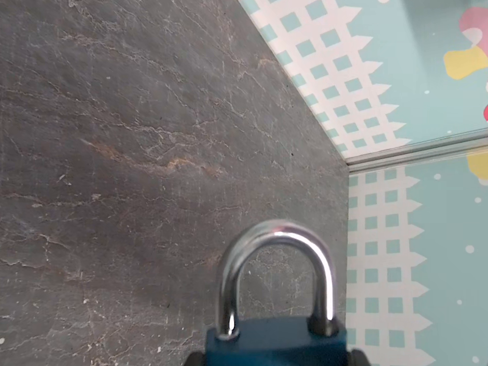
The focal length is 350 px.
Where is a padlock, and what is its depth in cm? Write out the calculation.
Location: (276, 362)
Endpoints: (205, 353), (345, 348)
Size in pixels = √((345 - 205)² + (353 - 348)²) = 140 px
Real size ≈ 3.5 cm
Distance = focal length · real size / size in pixels = 350 · 3.5 / 140 = 8.8 cm
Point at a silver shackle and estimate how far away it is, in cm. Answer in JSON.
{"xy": [272, 232], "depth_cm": 8.6}
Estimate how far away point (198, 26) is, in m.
0.45
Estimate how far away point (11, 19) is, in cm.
26.1
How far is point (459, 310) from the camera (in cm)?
65.7
